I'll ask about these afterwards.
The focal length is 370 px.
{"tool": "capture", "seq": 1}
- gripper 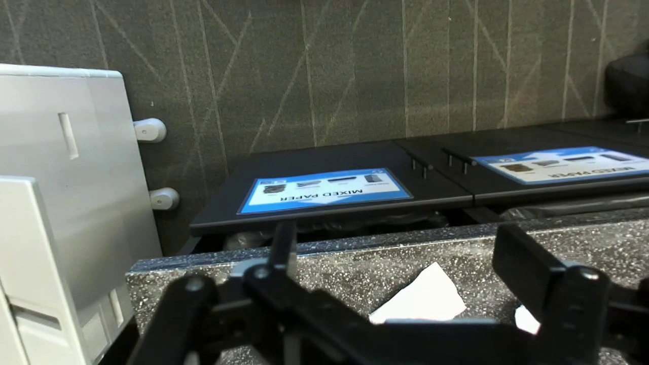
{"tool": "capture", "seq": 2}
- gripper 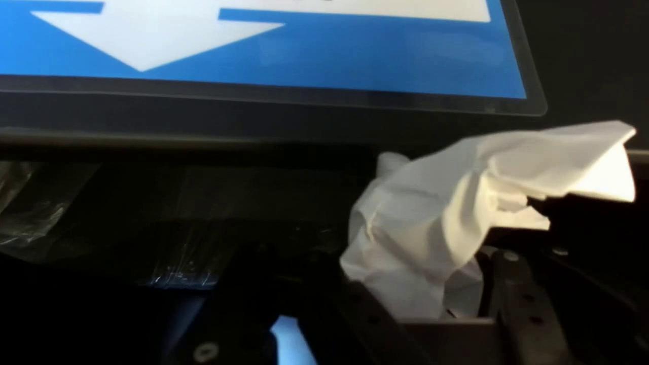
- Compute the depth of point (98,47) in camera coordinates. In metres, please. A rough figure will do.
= 0.14
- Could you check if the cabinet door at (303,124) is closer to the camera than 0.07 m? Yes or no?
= No
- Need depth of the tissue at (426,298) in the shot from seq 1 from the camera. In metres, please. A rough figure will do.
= 0.41
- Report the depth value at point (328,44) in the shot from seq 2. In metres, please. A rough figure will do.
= 0.14
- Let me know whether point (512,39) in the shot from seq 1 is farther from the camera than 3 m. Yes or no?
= No
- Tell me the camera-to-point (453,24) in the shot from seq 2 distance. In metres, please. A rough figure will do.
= 0.15
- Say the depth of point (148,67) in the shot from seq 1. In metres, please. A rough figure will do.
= 1.15
